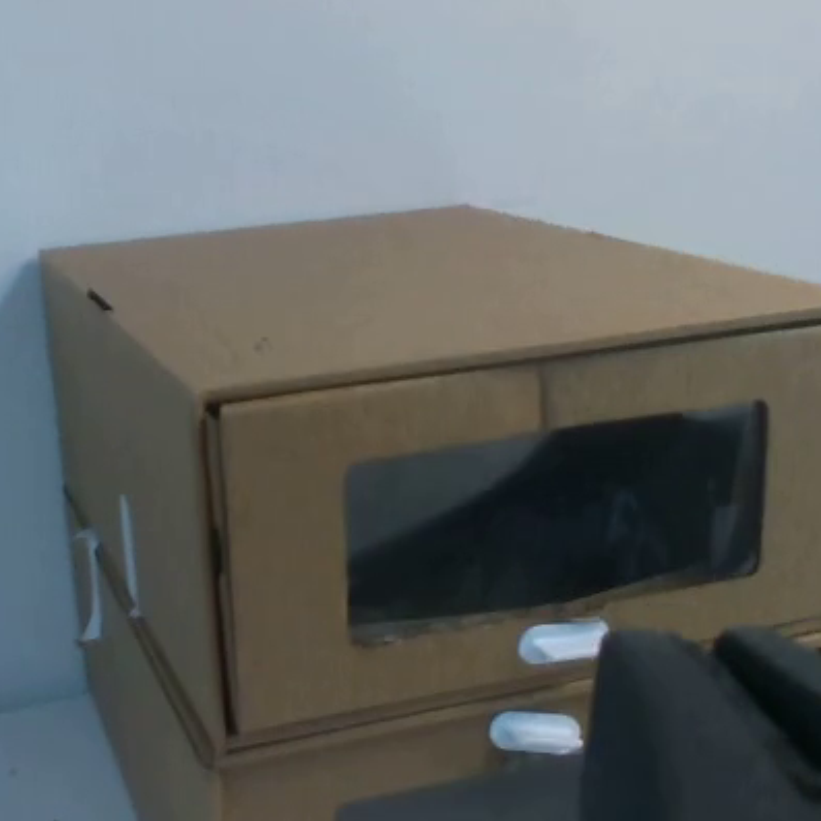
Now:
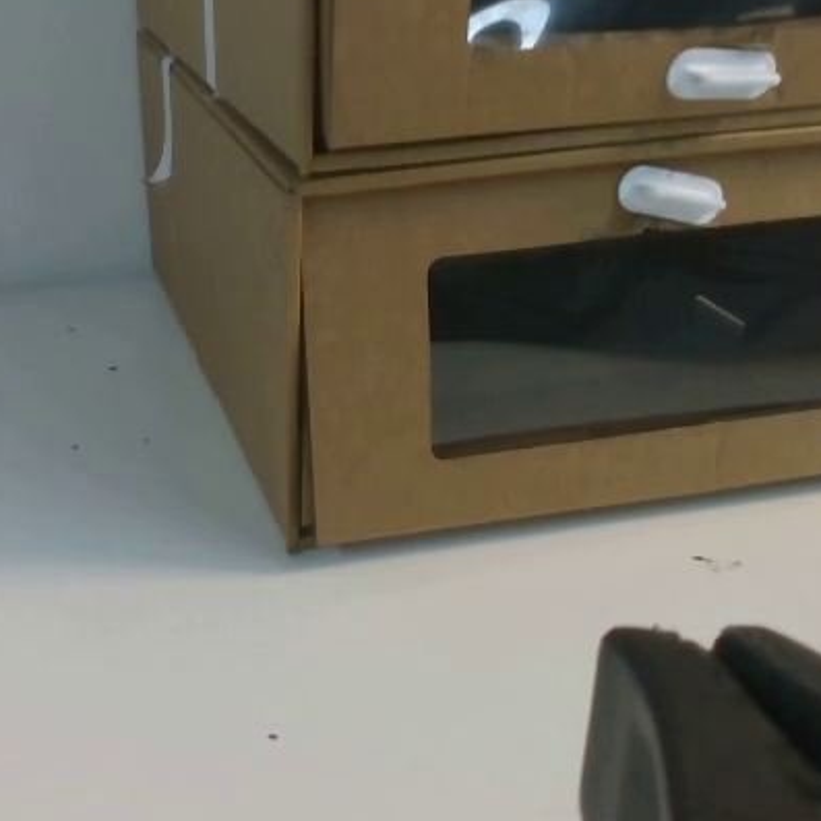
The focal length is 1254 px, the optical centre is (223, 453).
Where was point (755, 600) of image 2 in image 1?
out of view
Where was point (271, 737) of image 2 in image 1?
out of view
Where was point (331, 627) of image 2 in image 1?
out of view
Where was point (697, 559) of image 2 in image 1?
out of view
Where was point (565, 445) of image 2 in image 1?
out of view
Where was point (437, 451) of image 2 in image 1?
out of view
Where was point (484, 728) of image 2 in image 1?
out of view
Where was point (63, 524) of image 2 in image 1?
out of view
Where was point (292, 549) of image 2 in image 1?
out of view
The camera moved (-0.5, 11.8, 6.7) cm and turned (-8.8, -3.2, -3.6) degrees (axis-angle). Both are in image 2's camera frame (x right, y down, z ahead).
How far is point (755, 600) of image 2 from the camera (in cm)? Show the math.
Same point in image 1: out of view, so can't triangulate
Depth by eye ≈ 39.1 cm
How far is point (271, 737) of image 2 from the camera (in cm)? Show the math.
Same point in image 1: out of view, so can't triangulate
Depth by eye ≈ 34.6 cm
